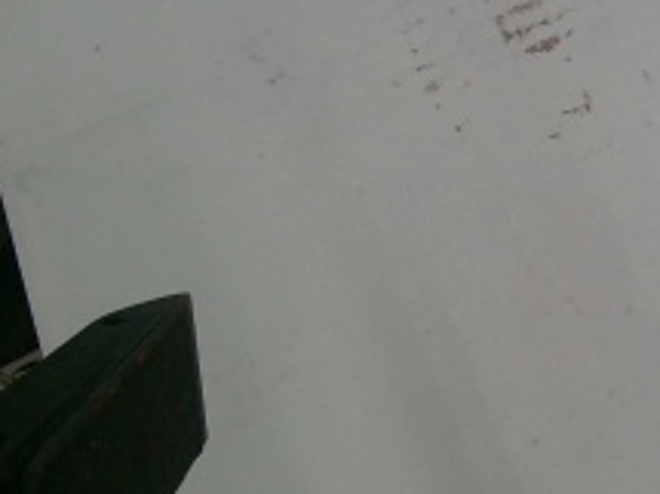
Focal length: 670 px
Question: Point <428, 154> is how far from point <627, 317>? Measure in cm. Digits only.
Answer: 10.7

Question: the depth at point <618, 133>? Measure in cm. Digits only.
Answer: 27.6

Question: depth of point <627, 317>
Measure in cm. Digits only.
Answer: 25.2

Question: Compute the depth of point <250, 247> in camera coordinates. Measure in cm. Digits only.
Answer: 28.2

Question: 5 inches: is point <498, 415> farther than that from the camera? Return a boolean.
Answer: true

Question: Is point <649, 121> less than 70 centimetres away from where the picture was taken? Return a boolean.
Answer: true

